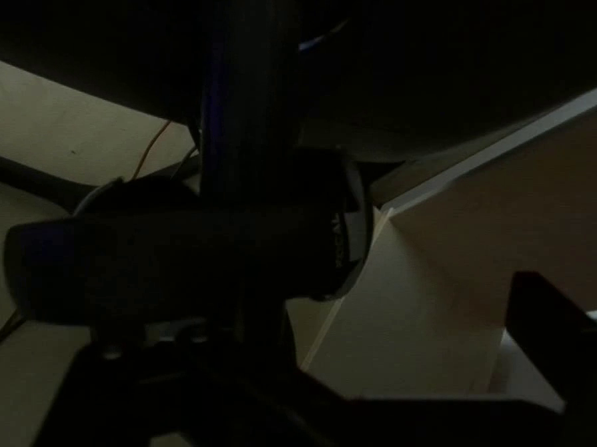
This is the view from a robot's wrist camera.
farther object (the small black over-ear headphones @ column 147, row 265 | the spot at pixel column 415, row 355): spot at pixel column 415, row 355
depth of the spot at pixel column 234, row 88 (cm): 19.5
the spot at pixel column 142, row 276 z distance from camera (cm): 15.8
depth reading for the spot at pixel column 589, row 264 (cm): 57.8
